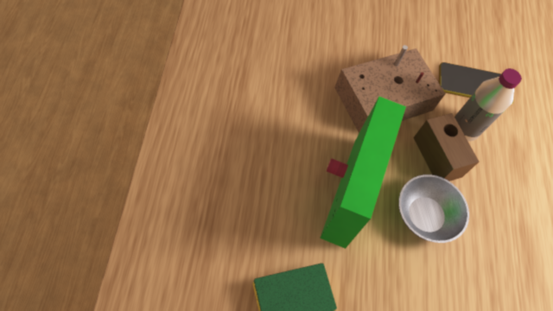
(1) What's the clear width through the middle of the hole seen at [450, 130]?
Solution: 2.5 centimetres.
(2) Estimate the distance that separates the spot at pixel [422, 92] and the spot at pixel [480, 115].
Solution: 10.2 centimetres.
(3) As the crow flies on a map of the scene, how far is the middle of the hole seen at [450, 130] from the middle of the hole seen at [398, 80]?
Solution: 12.6 centimetres.
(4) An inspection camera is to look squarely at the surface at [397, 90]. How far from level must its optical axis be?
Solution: 90 deg.
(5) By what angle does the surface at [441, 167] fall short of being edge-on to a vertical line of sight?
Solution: 0 deg.
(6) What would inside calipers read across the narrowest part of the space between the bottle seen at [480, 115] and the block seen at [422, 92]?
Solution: 3.7 centimetres.
